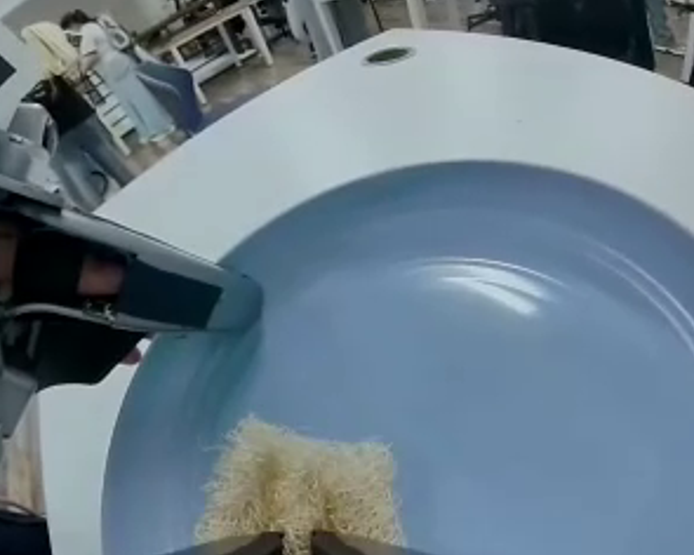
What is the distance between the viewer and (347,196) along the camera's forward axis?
0.621ft

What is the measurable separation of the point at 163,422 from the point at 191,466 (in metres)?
0.025

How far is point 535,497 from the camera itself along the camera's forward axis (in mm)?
99

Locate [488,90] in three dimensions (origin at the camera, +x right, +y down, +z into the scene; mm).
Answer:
(126, -169, 310)

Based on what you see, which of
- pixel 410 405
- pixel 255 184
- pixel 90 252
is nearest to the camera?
pixel 90 252

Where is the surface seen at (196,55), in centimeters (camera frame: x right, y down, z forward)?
(-187.7, -306.9, 435.1)

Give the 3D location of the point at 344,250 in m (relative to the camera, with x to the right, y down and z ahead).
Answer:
(-0.001, -0.014, 0.190)

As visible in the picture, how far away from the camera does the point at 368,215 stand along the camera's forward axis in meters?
0.191

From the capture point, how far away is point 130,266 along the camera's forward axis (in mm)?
104

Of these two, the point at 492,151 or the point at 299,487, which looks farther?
the point at 492,151

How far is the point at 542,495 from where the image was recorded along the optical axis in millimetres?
99

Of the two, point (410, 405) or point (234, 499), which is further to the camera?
point (410, 405)

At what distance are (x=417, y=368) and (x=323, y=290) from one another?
0.064 m

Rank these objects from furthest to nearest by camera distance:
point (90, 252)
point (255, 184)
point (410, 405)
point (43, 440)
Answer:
point (255, 184) > point (43, 440) > point (410, 405) > point (90, 252)

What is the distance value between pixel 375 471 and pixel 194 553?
0.065 m

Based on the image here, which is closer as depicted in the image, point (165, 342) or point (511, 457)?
point (511, 457)

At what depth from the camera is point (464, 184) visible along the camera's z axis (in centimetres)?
18.1

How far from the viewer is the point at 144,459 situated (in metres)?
0.123

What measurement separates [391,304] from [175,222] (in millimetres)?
225

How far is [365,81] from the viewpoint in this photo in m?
0.397

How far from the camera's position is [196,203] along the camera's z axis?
307 mm

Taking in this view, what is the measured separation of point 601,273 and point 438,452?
0.341 ft

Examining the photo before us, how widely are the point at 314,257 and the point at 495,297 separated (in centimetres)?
9.1
